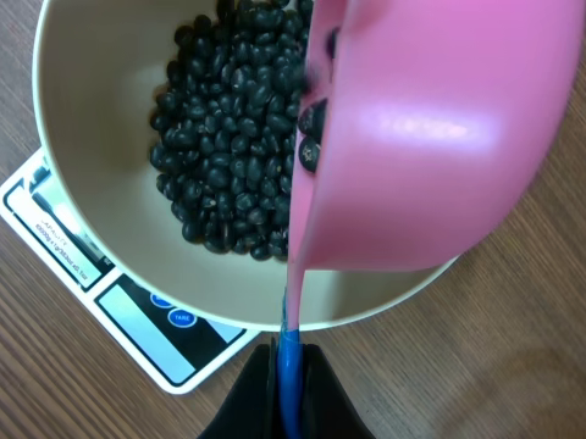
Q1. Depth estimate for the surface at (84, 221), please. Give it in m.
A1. Estimated at 0.128 metres.

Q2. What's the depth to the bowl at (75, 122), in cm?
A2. The camera is 14.2 centimetres from the bowl at (75, 122).

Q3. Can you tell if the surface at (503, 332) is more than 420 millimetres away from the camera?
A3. No

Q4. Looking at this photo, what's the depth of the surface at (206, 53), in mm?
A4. Around 184 millimetres.

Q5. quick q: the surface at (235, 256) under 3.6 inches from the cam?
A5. No

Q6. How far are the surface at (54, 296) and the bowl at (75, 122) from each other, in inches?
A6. Roughly 5.3 inches.

